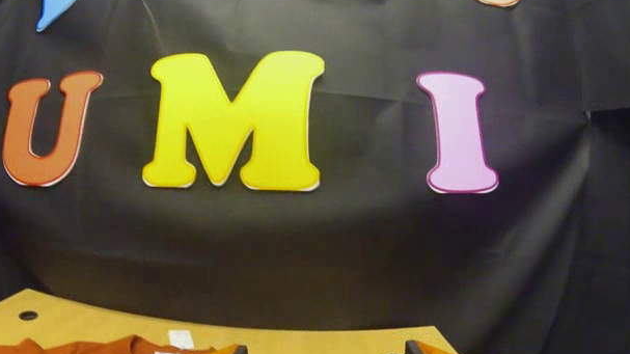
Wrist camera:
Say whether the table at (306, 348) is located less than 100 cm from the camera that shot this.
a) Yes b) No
a

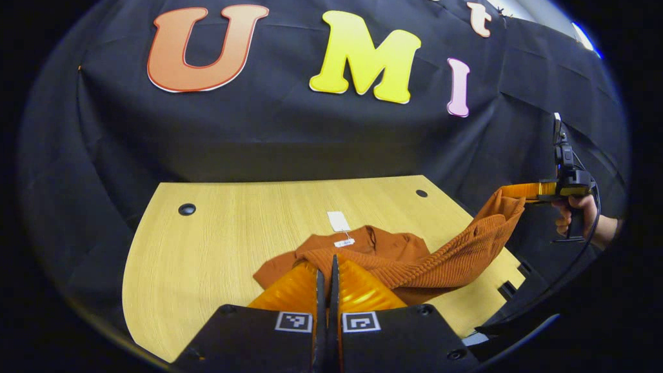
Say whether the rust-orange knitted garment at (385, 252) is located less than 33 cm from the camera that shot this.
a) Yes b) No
b

